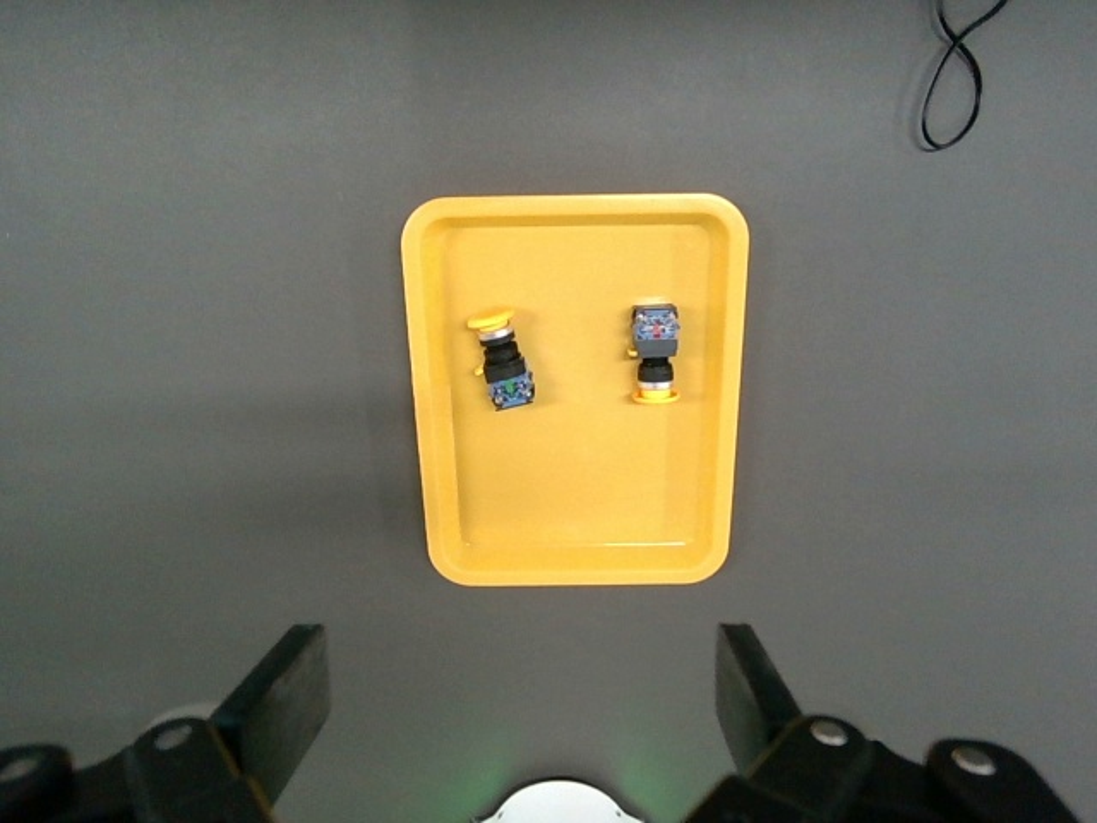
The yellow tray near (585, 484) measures 26.2 cm across.
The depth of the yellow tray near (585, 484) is 59.4 cm.
